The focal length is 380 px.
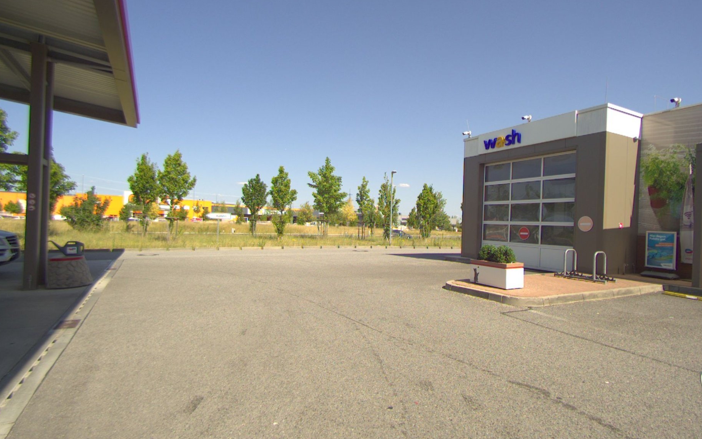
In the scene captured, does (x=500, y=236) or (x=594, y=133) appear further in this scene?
(x=500, y=236)

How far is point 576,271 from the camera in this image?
926 cm

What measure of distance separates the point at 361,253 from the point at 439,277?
23.1ft

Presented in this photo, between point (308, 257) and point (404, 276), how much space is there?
5.48 metres

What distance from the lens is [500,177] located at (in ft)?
50.7

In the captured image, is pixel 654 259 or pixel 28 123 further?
pixel 654 259

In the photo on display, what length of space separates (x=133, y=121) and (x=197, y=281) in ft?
24.2

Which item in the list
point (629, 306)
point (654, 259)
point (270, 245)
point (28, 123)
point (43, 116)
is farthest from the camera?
point (270, 245)

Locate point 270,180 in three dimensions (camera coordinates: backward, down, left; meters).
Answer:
(-26.99, -2.68, 5.79)

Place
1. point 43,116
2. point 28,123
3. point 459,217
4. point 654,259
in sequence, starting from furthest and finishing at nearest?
1. point 459,217
2. point 654,259
3. point 43,116
4. point 28,123

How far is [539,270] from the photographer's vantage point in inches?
438

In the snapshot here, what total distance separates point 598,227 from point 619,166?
1.83m

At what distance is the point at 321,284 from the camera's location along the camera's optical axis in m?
8.15

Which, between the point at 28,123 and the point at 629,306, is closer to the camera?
the point at 629,306

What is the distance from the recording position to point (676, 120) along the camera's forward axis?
32.7ft

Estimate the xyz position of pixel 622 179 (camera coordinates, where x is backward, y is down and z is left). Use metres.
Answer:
(-10.45, -1.06, -7.54)

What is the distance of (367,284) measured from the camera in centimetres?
825

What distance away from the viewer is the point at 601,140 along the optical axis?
32.8 ft

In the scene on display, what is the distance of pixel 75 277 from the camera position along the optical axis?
7.85 meters

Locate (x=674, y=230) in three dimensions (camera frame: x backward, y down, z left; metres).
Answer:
(-9.89, 0.28, -8.51)

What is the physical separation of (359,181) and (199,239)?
1627 cm

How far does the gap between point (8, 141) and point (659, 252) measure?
26991 millimetres

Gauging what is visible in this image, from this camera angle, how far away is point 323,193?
99.1 ft
